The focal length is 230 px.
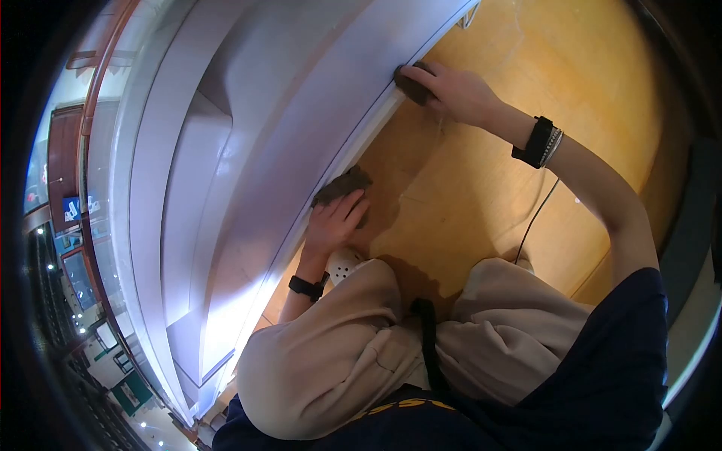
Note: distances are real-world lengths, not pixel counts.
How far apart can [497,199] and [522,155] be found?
21.9 centimetres

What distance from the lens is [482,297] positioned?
0.377 m

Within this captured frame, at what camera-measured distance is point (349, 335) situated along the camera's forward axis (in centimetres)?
25.2

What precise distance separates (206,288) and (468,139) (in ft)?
1.746

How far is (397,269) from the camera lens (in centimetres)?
56.2

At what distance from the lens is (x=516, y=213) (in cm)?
46.0

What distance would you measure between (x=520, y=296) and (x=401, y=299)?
33.8 centimetres

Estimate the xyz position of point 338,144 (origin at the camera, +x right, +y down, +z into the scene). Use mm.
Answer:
(-55, -128, 315)

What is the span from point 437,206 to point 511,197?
0.575ft

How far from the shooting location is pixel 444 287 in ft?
1.770

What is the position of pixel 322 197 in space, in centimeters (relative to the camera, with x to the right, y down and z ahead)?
(-8.4, -5.4, 35.0)

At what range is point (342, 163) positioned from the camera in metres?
0.343

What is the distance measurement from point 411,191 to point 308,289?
0.300 metres

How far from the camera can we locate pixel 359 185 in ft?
1.218

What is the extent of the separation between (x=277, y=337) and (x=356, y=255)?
0.355 meters

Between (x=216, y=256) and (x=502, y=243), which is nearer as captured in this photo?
(x=216, y=256)

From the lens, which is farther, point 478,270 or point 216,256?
point 478,270

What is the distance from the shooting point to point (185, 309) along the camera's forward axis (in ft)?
0.806

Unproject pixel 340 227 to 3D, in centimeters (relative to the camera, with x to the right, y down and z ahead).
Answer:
(-5.5, -0.8, 35.2)

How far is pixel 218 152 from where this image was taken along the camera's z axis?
15.8 cm
